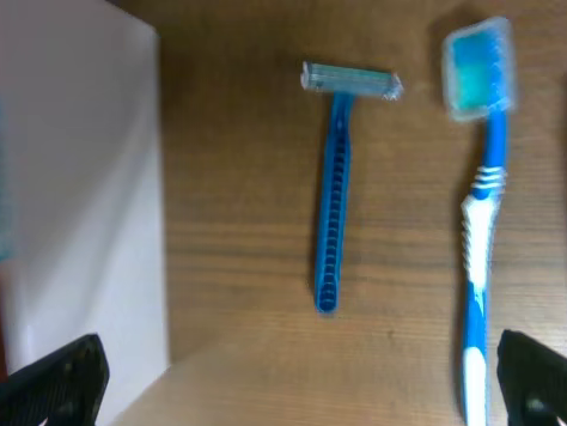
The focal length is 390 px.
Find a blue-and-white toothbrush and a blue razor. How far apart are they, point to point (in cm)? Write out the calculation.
Blue-and-white toothbrush: pixel (477, 64), depth: about 15.6 cm
Blue razor: pixel (345, 81), depth: about 16.6 cm
Difference across the image: about 5.3 cm
Depth difference = 16.6 - 15.6 = 1.0 cm
Distance = sqrt(difference across the image^2 + depth difference^2) = sqrt(5.3^2 + 1.0^2) = 5.4 cm
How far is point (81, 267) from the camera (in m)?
0.156
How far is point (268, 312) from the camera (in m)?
0.208
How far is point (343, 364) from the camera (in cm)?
20.2
